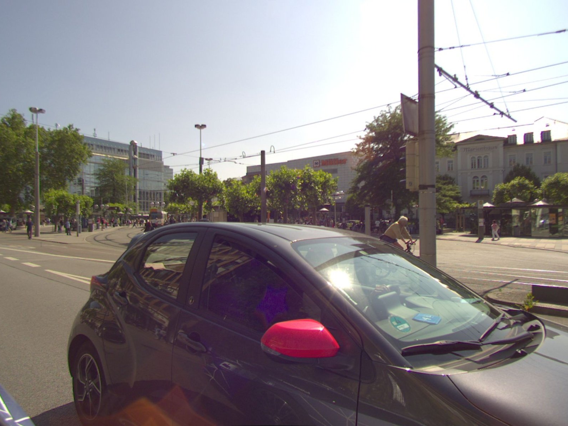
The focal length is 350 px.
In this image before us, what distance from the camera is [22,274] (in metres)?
9.68

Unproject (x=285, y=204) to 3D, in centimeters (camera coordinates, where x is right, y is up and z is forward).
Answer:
(7, 57, 2370)

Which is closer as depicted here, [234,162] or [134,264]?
[134,264]

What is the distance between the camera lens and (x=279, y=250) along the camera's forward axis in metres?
19.1

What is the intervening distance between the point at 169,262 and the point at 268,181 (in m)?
12.5

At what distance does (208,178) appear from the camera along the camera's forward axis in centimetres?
2741

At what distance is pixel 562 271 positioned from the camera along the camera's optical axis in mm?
10755

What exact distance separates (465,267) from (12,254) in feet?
61.2

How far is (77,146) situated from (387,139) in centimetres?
4861

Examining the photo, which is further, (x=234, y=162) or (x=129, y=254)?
(x=234, y=162)

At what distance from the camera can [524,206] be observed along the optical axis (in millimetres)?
33045

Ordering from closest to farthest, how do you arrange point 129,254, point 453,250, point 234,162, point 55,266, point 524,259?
1. point 55,266
2. point 524,259
3. point 129,254
4. point 453,250
5. point 234,162

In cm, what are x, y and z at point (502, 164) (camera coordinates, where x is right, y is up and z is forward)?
(3747, 812, 6187)

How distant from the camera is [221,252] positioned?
59.1 ft

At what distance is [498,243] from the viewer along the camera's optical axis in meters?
25.1

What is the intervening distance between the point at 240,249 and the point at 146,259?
6692 mm

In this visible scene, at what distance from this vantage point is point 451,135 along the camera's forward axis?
134 feet

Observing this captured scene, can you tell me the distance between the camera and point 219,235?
30.6 m

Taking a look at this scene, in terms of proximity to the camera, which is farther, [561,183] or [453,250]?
[561,183]

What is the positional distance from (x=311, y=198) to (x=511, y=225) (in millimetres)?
22567

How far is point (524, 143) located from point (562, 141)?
4987 millimetres

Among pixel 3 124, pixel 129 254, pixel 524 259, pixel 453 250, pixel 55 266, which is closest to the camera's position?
pixel 55 266

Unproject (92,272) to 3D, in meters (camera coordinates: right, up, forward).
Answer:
(-5.50, -1.66, 9.99)
